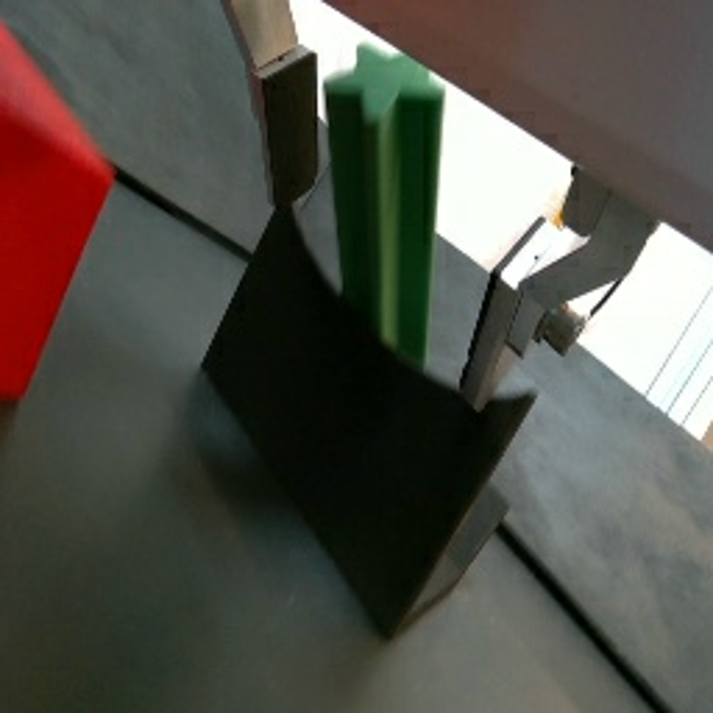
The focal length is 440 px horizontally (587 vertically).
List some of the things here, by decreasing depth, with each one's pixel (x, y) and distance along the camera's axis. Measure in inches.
black curved block: [385, 463]; 5.9 in
green star-shaped block: [382, 112]; 4.5 in
red block: [54, 182]; 3.6 in

